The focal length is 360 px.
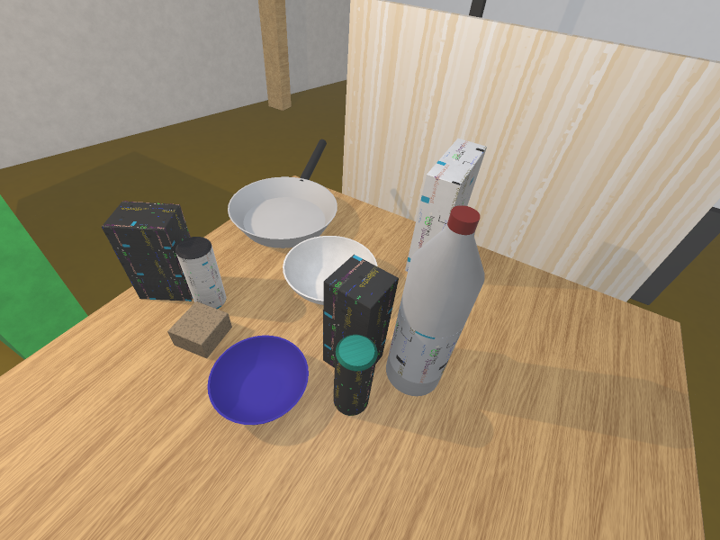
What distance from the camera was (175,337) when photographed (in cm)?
56.7

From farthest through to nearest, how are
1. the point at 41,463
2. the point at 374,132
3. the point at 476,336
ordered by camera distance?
the point at 374,132, the point at 476,336, the point at 41,463

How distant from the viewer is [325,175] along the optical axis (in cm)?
274.2

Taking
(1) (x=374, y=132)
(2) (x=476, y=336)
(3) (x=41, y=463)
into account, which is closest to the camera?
(3) (x=41, y=463)

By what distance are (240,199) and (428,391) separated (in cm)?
59.0

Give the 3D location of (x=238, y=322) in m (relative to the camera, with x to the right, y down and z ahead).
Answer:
(-0.212, 0.092, 0.632)

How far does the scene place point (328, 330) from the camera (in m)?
0.524

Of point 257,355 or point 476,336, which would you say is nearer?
point 257,355

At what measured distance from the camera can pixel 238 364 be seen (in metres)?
0.559

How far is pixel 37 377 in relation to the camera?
53.7 centimetres

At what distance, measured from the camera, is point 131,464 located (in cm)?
46.4

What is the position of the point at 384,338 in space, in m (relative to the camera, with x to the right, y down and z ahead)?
(0.038, 0.107, 0.564)

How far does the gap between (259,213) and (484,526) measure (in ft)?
2.353

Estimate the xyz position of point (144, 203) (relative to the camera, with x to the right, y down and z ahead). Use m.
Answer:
(-0.347, -0.106, 0.584)

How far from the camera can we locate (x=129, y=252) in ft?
1.883

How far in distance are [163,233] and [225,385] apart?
0.807 feet

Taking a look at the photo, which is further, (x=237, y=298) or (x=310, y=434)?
(x=237, y=298)

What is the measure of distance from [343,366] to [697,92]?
867 millimetres

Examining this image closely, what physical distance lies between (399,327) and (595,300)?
490mm

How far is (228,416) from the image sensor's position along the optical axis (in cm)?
48.4

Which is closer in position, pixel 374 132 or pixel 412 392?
pixel 412 392

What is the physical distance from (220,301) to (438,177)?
0.430 meters

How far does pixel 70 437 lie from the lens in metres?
0.481
